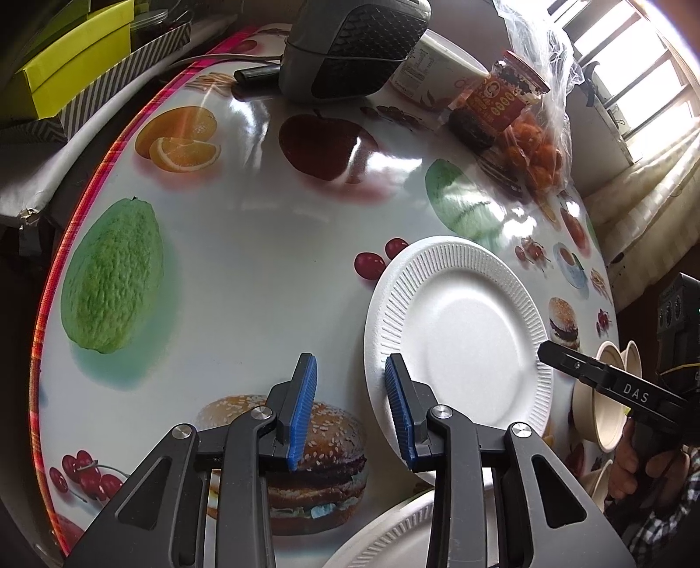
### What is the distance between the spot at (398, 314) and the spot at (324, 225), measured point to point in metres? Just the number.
0.069

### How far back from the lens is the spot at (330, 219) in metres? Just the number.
0.163

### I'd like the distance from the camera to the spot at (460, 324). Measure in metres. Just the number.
0.167

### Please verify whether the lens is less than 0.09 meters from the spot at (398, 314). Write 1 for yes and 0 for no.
0

